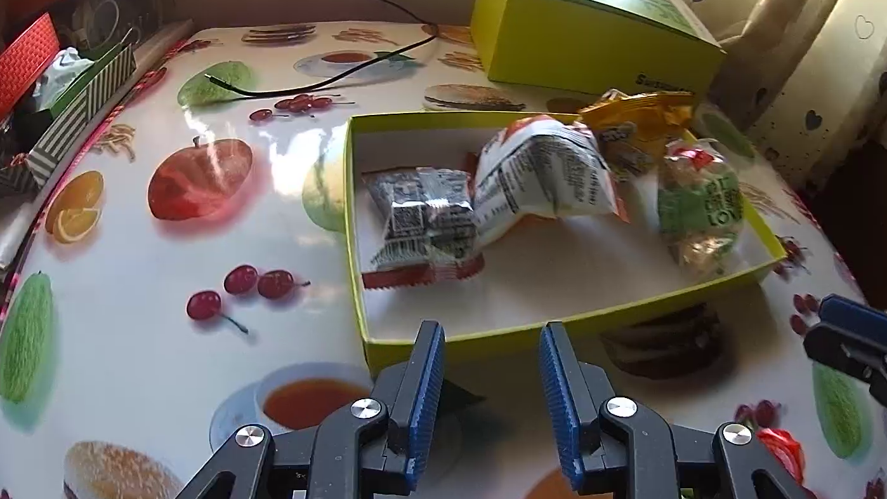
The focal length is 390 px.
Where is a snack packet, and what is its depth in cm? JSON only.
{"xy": [545, 168], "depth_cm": 19.0}
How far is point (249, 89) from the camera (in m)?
0.284
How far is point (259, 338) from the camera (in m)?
0.155
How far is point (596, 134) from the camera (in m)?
0.225
